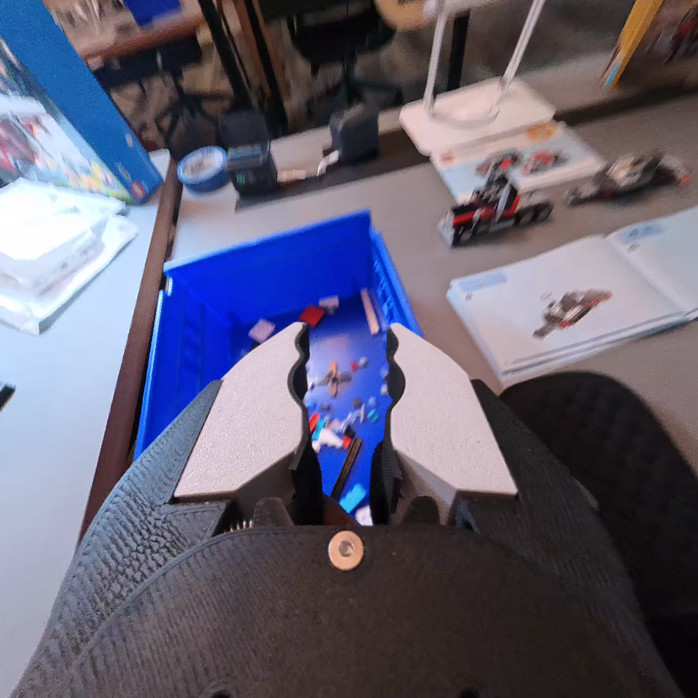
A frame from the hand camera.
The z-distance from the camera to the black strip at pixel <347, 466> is 10.7 in.
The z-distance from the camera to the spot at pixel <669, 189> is 14.8 in.
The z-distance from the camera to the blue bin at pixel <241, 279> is 12.6 in.
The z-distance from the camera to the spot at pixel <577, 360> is 11.5 in.
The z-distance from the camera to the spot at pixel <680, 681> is 7.1 in.
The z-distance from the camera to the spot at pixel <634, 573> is 7.8 in.
